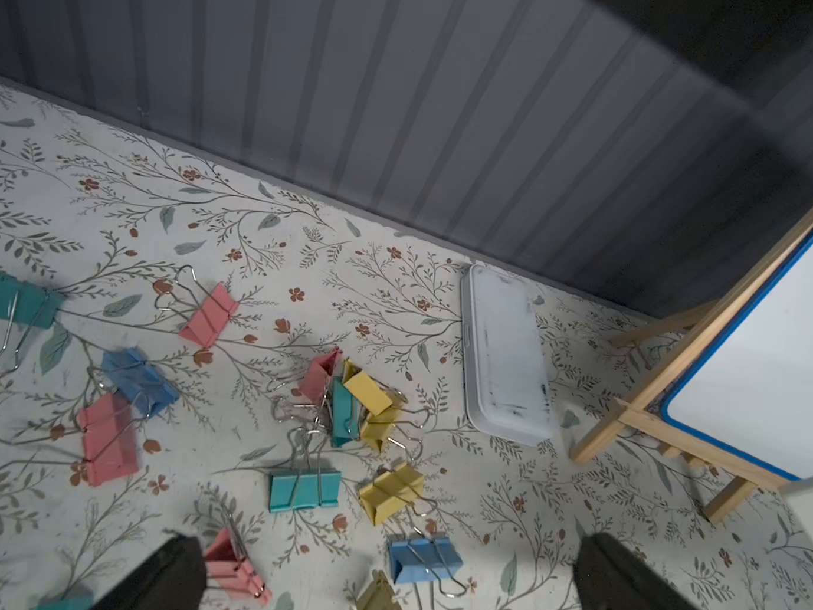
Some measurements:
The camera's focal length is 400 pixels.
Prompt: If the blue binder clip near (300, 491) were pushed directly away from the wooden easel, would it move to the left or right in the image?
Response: left

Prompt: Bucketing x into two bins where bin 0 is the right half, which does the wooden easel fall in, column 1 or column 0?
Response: column 0

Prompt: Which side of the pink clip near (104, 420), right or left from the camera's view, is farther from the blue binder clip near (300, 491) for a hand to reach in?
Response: left

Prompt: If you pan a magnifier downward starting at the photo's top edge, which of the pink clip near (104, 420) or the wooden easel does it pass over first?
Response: the wooden easel

